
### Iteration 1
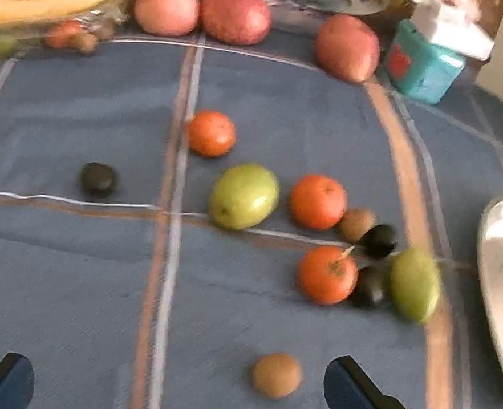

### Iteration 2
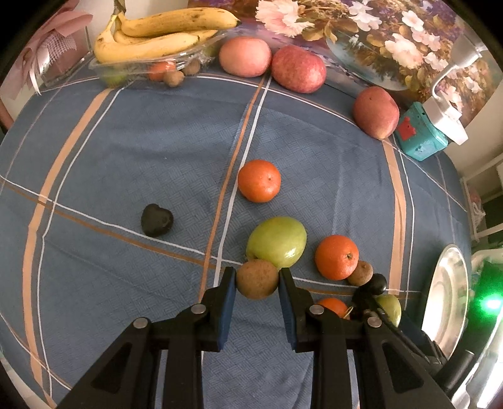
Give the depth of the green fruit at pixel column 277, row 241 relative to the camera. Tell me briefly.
About 5 inches from the camera.
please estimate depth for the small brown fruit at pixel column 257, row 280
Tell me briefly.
Close to 4 inches.
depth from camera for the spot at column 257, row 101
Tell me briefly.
It's roughly 8 inches from the lens.
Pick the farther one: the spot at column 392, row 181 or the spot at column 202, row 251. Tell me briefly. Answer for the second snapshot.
The spot at column 392, row 181, I'd say.
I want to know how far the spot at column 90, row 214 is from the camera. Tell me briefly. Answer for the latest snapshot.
5 inches from the camera.
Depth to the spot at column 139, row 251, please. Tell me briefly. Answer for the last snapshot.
It's roughly 6 inches from the lens.
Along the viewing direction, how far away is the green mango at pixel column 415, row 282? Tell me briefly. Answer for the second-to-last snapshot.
The camera is 9 inches from the green mango at pixel column 415, row 282.
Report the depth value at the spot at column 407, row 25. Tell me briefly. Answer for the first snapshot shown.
Depth: 15 inches.
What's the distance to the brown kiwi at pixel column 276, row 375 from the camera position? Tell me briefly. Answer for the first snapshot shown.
7 inches, roughly.
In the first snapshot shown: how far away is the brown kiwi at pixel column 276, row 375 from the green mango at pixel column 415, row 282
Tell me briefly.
About 5 inches.
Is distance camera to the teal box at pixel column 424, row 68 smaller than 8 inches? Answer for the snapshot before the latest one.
no
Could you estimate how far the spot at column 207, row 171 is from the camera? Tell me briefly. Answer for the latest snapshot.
The depth is 7 inches.
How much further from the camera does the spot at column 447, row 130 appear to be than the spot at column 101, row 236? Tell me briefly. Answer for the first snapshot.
7 inches farther.
